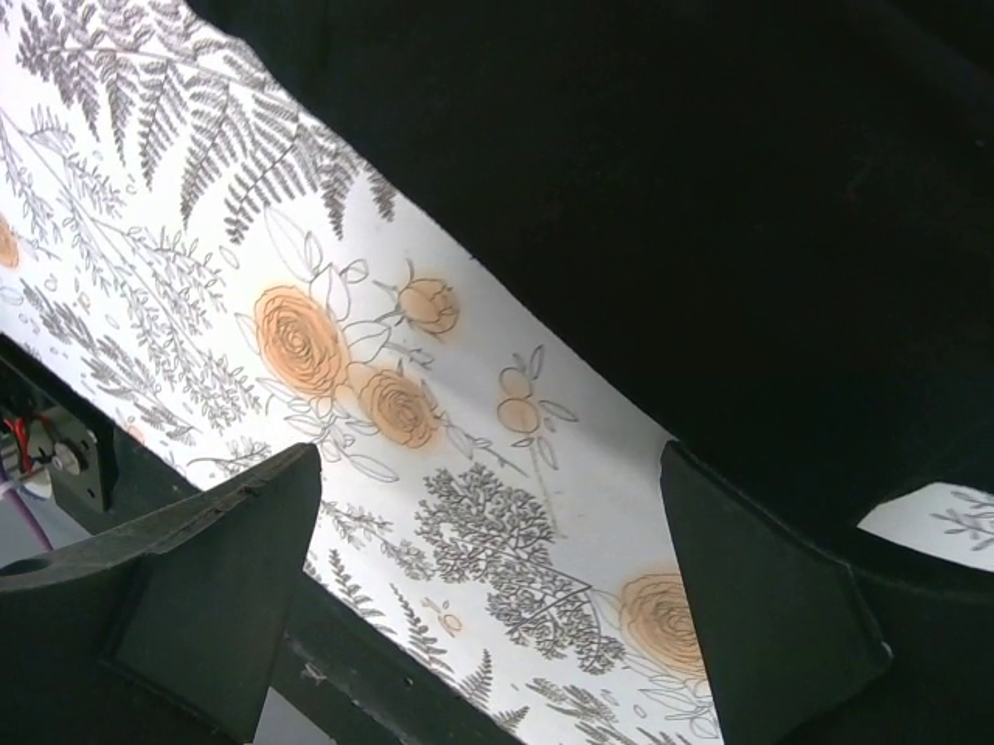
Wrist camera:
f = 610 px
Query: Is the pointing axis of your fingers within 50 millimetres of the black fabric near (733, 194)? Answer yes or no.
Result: No.
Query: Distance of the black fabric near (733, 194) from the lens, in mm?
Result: 115 millimetres.
